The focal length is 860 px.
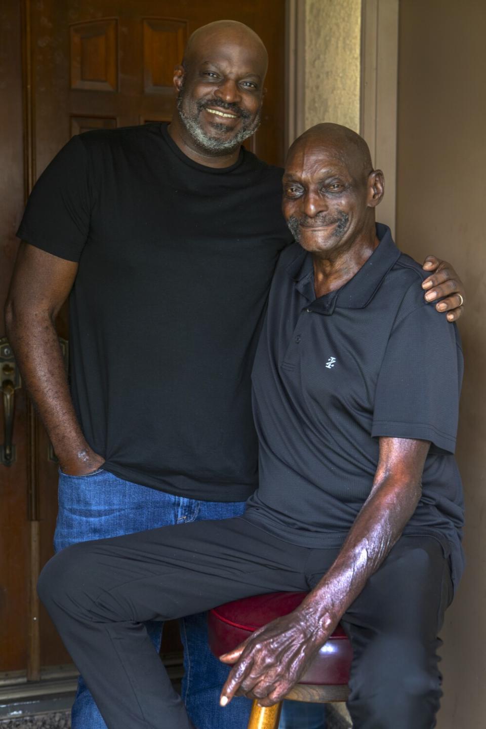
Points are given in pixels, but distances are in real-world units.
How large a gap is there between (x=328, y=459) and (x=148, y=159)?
928 millimetres

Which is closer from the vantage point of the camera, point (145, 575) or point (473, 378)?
point (145, 575)

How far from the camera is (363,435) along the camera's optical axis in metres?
1.82

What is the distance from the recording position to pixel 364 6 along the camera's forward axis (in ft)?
8.32

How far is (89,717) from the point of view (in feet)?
7.03

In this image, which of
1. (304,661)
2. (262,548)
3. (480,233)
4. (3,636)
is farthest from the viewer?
(3,636)

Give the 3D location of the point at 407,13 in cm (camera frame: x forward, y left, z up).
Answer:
(248, -47, 101)

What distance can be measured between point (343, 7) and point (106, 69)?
2.53 feet

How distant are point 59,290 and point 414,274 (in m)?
0.88

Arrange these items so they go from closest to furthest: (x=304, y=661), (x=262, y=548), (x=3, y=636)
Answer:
(x=304, y=661) < (x=262, y=548) < (x=3, y=636)

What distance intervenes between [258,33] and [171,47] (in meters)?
0.30

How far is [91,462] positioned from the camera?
213 cm

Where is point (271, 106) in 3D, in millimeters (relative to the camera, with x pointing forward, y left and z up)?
(2916, -97, 877)

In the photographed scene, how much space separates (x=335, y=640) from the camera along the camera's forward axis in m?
1.58

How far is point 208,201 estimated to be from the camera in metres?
2.19

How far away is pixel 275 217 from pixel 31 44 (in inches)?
40.6

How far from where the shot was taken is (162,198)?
7.13ft

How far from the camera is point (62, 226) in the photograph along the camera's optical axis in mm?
2088

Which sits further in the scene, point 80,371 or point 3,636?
point 3,636

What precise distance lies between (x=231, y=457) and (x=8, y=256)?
106 centimetres

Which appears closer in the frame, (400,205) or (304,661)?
(304,661)

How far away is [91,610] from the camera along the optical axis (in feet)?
5.55

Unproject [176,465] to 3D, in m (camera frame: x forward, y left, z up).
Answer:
(2.14, 0.17, -0.25)
